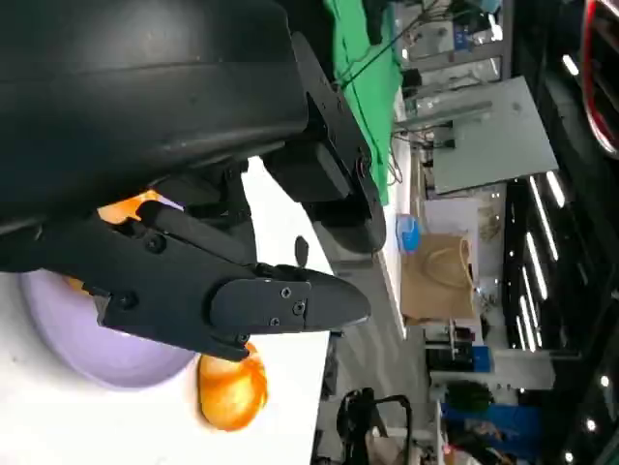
the plate near (106, 354) / the point at (533, 447) distance ... 19.3 ft.
closer to viewer the point at (212, 374) vs the plate near (106, 354) ... The plate near (106, 354).
farther-by the point at (433, 446) vs the point at (127, 434) ... 8.9 ft.
depth margin the point at (558, 437) over the point at (397, 449) ... 9.9 ft.
estimated 3D distance, the point at (583, 213) to the point at (127, 434) ... 16.0 ft.
distance from camera to the point at (533, 447) ... 15.5 ft.
the point at (583, 213) depth (from camera) ... 13.4 ft.
Euclidean the point at (558, 437)–the point at (433, 446) ... 9.2 ft.
